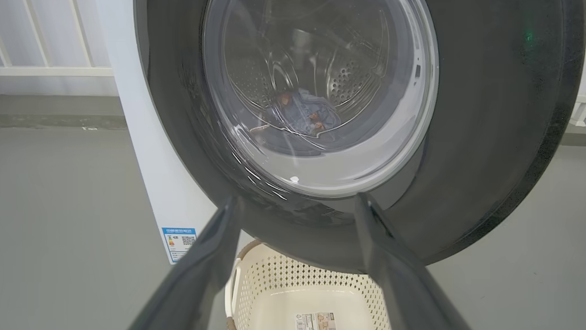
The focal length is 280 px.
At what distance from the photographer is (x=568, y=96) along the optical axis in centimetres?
17.0

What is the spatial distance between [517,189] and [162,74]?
1.338 feet

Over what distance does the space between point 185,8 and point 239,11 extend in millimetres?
70

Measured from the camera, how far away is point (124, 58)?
373 mm

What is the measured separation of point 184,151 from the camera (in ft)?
1.367

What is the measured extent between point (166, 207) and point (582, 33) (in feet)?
1.872

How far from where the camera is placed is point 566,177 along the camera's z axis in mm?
959

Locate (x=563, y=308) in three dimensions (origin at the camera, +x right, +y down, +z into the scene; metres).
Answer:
(0.564, 0.300, 0.535)

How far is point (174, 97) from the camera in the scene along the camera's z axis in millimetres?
380

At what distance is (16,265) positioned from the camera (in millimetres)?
610

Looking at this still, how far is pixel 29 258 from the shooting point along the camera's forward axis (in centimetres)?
62.7

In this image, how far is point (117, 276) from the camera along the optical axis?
0.602 m

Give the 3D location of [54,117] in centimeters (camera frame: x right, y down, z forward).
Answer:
(-93.2, -18.6, 108.6)

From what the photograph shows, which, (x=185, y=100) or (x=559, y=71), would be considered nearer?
(x=559, y=71)

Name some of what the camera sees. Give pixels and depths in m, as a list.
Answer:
- cream basket (307,296): 0.568 m

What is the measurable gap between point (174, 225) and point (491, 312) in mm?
648

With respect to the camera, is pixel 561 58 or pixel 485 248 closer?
pixel 561 58

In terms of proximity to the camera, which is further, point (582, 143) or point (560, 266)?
point (582, 143)
